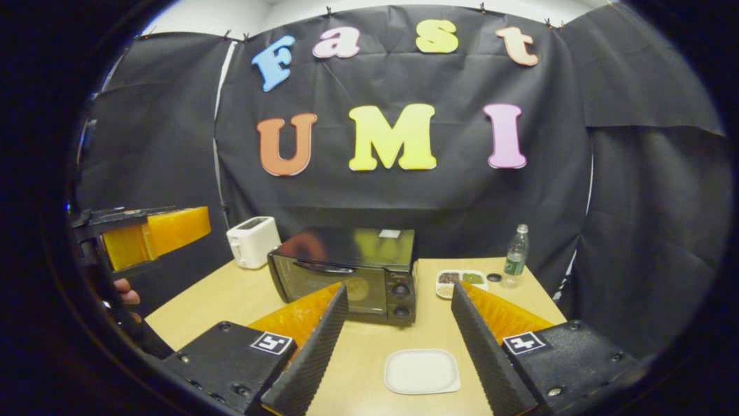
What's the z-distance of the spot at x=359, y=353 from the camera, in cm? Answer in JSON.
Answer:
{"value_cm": 38.4}
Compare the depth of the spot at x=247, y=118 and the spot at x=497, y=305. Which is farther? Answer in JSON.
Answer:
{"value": "spot at x=247, y=118"}
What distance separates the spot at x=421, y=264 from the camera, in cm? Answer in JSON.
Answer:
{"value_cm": 73.9}
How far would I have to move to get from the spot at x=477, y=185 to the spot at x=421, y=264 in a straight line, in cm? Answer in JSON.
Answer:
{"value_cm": 41.1}
